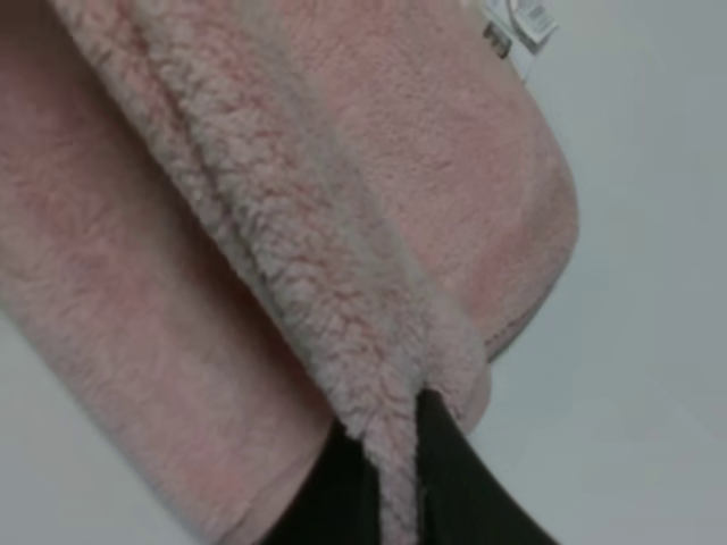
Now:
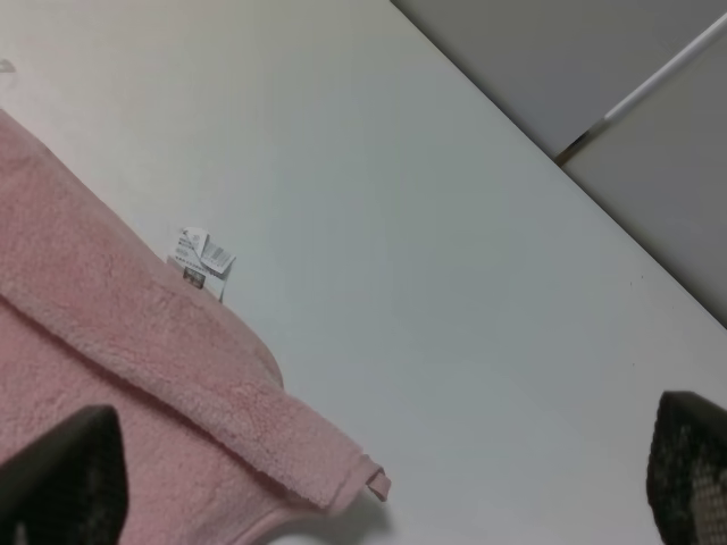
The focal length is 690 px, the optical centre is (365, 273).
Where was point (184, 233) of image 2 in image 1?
out of view
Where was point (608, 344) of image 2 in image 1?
out of view
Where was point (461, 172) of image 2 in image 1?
out of view
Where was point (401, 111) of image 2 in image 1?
out of view
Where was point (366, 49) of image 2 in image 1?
out of view
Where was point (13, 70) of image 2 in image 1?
out of view
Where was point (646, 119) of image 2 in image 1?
out of view
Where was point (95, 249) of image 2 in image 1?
out of view
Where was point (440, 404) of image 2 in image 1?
out of view
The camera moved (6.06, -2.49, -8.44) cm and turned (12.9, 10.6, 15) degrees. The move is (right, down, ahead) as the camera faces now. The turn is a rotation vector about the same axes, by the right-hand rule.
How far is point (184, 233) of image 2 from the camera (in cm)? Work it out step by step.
Same point in image 1: out of view, so can't triangulate
Depth ≈ 31.9 cm
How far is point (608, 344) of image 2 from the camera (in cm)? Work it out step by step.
Same point in image 1: out of view, so can't triangulate
Depth ≈ 38.3 cm
